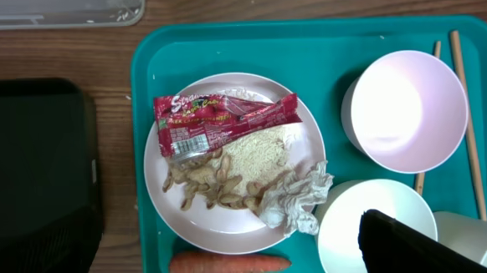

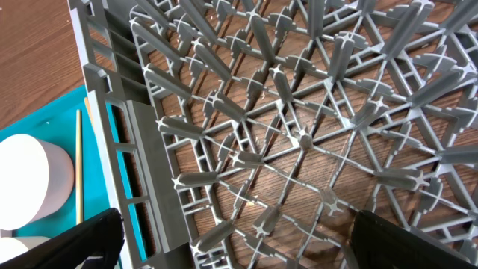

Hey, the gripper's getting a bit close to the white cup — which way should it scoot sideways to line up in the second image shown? left
